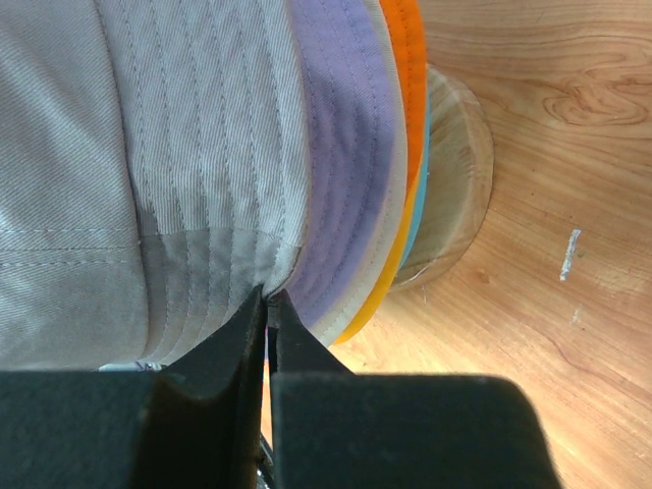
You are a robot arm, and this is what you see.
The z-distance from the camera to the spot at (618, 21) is 21.0cm.
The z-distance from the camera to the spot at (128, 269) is 11.6cm.
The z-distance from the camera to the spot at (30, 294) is 11.0cm.
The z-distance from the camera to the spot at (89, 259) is 11.0cm.
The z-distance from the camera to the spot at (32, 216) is 10.3cm.
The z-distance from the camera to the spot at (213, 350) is 8.9cm.
